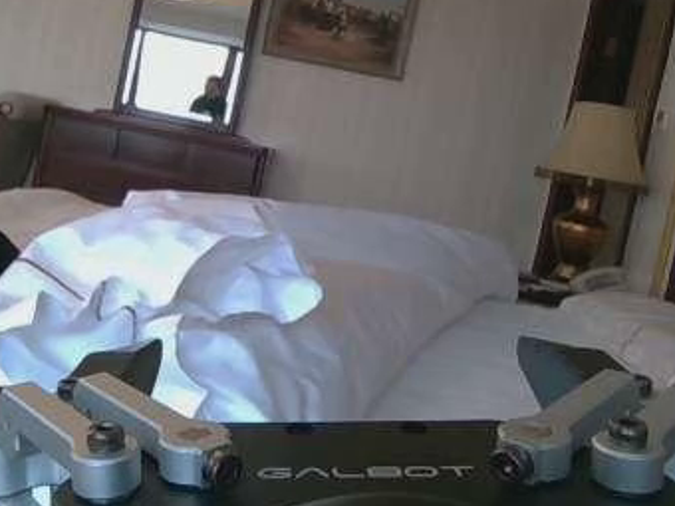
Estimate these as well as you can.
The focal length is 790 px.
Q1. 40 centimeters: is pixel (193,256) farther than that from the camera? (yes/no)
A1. Yes.

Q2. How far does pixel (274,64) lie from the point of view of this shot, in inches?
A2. Approx. 166.2 inches.

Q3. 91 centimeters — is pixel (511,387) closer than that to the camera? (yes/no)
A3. No.

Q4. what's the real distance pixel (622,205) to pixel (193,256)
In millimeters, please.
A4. Approx. 2791 millimeters.

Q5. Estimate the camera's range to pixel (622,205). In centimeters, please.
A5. Approx. 329.1 centimeters.

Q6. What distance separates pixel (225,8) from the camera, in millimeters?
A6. Approx. 4145 millimeters.

